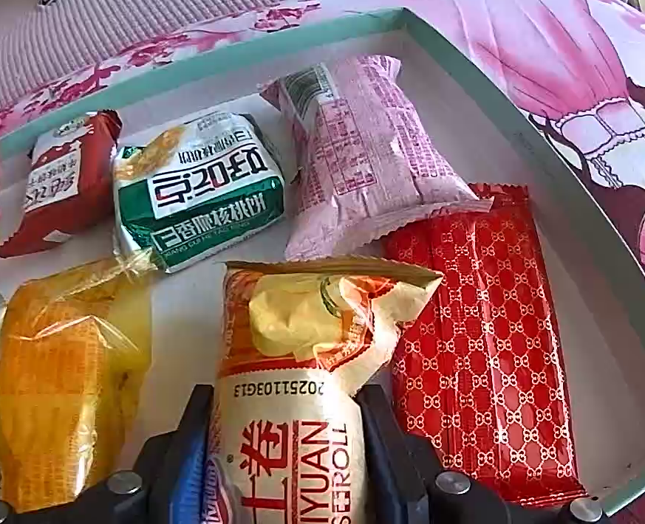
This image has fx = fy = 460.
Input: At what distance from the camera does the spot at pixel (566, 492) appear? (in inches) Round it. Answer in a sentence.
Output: The spot at pixel (566, 492) is at a depth of 4 in.
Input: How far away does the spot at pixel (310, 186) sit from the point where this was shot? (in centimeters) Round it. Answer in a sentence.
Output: The estimated depth of the spot at pixel (310, 186) from the camera is 14 cm.
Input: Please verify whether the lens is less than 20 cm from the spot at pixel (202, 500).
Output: yes
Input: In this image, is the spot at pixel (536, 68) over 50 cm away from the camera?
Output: no
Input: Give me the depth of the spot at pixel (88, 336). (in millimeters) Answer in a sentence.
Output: The range from the camera to the spot at pixel (88, 336) is 111 mm.
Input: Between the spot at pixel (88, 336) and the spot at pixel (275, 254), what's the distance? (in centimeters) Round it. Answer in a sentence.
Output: The spot at pixel (275, 254) lies at a distance from the spot at pixel (88, 336) of about 7 cm.
